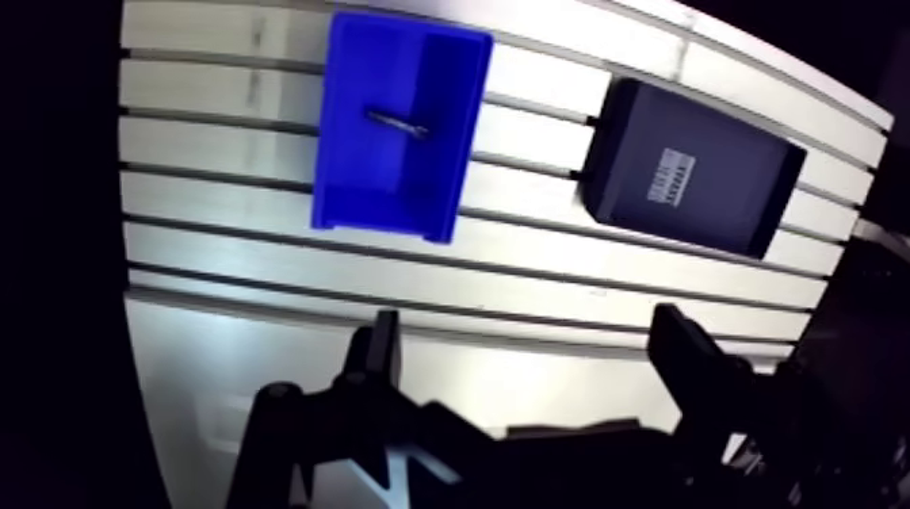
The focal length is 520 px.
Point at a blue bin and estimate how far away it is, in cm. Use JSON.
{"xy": [383, 217], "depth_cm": 40.7}
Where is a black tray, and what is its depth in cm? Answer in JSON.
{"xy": [738, 203], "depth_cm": 45.1}
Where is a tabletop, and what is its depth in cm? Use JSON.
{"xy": [542, 264], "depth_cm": 47.4}
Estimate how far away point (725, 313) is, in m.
0.526
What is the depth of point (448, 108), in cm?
37.0
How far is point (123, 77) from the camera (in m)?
0.357
